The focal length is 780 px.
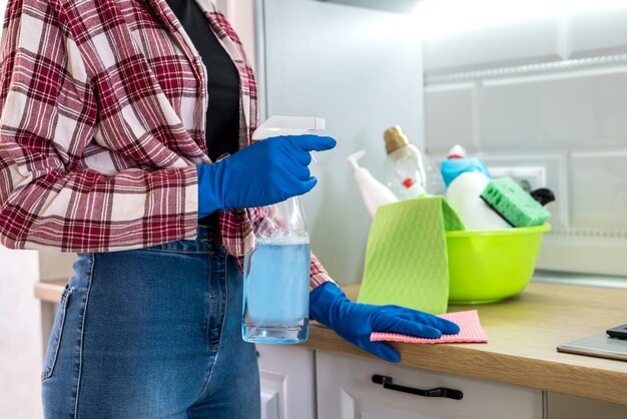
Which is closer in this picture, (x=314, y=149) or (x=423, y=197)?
(x=314, y=149)

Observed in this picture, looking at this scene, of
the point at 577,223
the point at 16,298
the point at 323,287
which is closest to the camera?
the point at 323,287

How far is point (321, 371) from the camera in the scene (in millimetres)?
1229

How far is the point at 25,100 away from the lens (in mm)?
888

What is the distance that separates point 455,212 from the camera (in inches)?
50.4

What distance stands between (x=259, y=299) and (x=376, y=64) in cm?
81

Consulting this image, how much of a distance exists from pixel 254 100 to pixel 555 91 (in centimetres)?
71

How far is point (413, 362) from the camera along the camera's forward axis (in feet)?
3.50

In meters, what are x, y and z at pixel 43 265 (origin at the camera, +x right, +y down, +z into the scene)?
(-0.64, 0.13, 1.87)

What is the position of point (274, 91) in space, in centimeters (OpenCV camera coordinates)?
(-7, -22, 144)

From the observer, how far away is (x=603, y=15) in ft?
4.85

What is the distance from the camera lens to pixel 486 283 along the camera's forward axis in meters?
1.30

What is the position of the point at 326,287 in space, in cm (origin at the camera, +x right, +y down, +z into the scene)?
(2, 12, 120)

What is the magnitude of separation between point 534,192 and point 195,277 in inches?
30.3

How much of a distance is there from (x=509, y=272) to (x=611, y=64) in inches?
18.6

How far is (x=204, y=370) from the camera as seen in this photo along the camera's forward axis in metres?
1.01

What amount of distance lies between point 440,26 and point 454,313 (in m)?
0.78

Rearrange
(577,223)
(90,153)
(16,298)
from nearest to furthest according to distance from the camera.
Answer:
(90,153), (577,223), (16,298)

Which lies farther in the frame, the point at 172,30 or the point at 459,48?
the point at 459,48

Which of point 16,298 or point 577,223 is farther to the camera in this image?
point 16,298

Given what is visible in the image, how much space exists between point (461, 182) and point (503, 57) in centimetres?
38

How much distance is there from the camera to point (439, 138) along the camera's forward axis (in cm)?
175

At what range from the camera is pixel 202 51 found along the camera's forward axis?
3.58 ft
